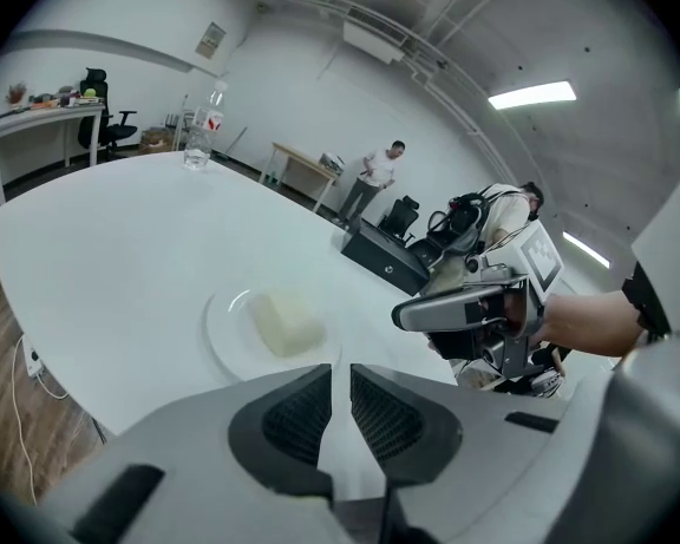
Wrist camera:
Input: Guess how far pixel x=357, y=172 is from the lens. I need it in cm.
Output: About 253.1 cm.
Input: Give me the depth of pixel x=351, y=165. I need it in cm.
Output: About 248.5 cm.
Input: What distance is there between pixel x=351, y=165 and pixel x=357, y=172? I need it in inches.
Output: About 5.5 in.
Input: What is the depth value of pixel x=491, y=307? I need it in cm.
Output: About 12.6 cm.
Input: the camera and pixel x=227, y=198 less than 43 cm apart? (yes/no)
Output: Yes.
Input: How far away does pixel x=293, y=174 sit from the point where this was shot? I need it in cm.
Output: About 254.8 cm.
